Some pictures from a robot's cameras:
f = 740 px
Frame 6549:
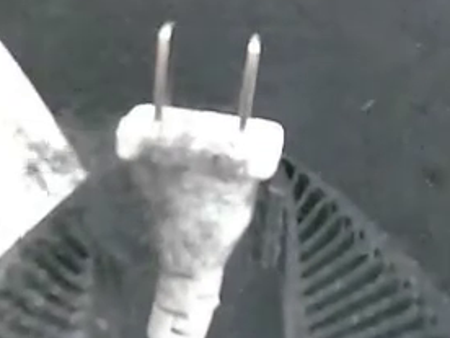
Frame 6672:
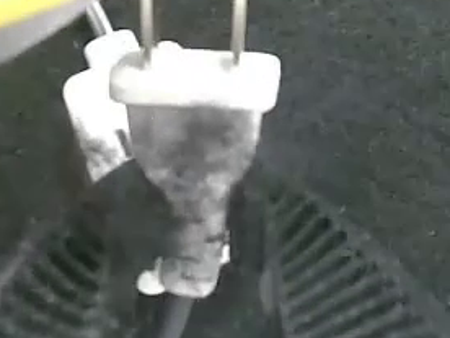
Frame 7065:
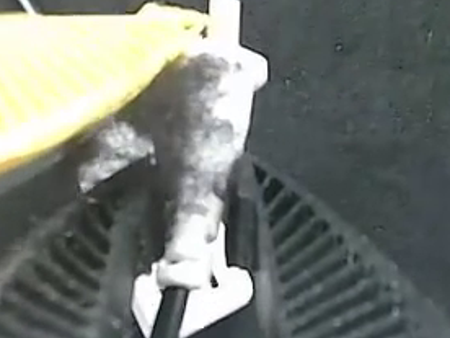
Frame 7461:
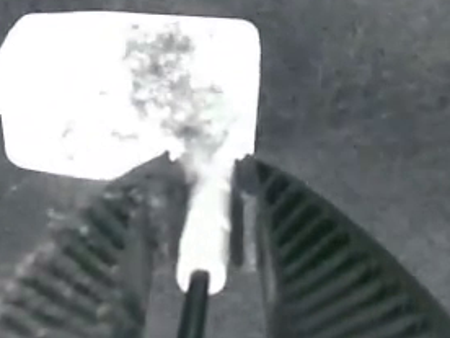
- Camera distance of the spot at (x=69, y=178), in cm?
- The distance from the camera to the spot at (x=69, y=178) comes out to 17.2 centimetres.
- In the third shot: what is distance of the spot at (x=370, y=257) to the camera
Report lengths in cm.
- The distance between the lens and the spot at (x=370, y=257) is 10.4 centimetres.
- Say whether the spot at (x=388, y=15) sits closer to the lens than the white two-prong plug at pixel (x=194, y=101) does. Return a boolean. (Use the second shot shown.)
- False
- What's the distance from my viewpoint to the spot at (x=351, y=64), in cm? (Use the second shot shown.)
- The depth of the spot at (x=351, y=64) is 18.5 centimetres.
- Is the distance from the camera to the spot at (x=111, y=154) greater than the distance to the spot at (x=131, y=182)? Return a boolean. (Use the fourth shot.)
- True
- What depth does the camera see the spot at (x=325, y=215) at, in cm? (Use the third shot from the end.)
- The spot at (x=325, y=215) sits 11.3 centimetres from the camera.
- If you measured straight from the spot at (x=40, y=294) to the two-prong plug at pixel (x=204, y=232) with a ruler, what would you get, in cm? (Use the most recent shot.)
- The distance from the spot at (x=40, y=294) to the two-prong plug at pixel (x=204, y=232) is 3.7 centimetres.
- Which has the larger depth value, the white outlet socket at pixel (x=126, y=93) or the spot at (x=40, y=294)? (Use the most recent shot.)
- Measured from the camera, the farther of the white outlet socket at pixel (x=126, y=93) and the spot at (x=40, y=294) is the white outlet socket at pixel (x=126, y=93).
